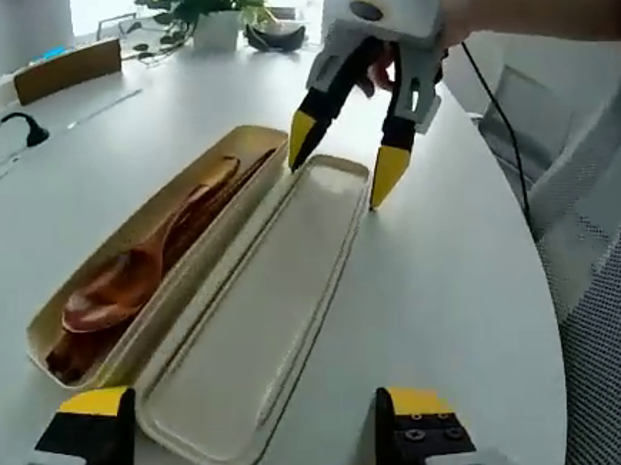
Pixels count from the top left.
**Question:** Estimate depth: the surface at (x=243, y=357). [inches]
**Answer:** roughly 4.9 inches

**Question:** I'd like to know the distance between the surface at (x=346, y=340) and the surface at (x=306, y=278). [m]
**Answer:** roughly 0.041 metres

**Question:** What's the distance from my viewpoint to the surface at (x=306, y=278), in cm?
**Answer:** roughly 16.4 centimetres

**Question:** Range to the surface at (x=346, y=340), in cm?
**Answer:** roughly 13.9 centimetres

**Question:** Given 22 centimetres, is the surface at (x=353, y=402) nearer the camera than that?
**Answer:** yes

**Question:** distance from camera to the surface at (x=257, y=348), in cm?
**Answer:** roughly 12.9 centimetres

